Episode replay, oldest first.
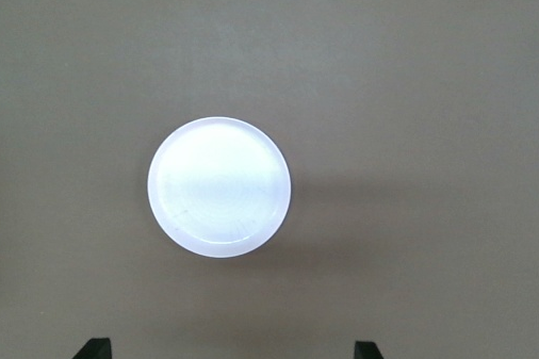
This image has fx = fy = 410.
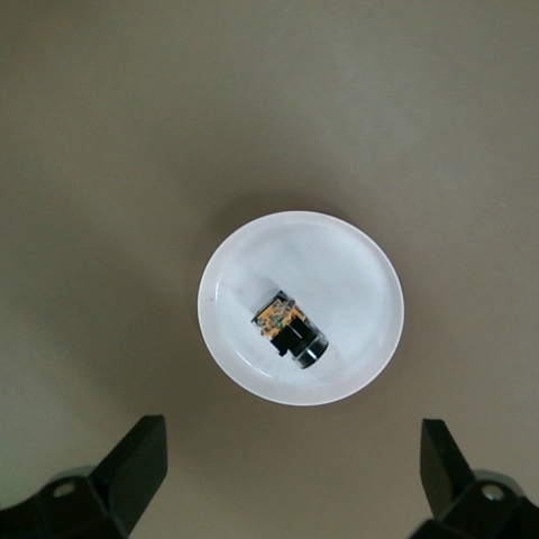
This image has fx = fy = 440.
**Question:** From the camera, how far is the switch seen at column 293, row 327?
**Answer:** 379 mm

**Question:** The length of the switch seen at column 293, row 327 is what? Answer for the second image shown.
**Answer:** 67 mm

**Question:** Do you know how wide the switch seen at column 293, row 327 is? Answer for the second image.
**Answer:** 38 mm

